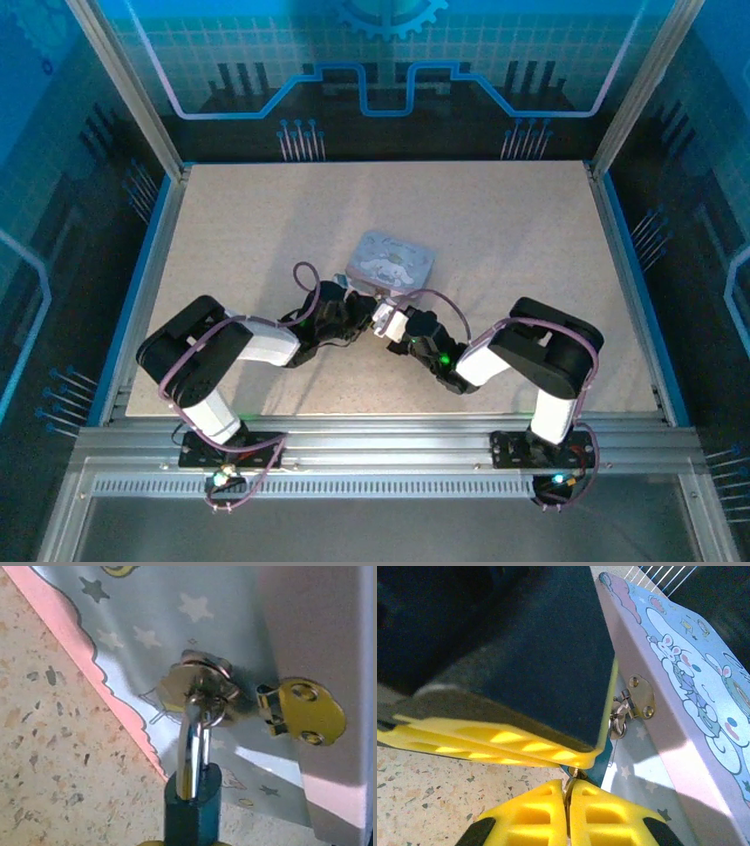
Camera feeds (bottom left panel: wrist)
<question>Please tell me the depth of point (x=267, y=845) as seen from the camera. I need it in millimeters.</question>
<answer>It's roughly 316 millimeters from the lens.</answer>
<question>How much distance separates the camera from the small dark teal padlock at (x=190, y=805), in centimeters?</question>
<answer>It's roughly 8.2 centimeters from the lens.</answer>
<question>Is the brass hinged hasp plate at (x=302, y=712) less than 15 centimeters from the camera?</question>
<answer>yes</answer>
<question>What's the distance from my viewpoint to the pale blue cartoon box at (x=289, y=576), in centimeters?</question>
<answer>Depth: 5.9 centimeters.</answer>
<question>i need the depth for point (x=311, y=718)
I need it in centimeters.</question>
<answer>Estimated at 8.5 centimeters.</answer>
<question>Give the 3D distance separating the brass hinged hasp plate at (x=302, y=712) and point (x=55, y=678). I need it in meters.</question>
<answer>roughly 0.064 meters</answer>
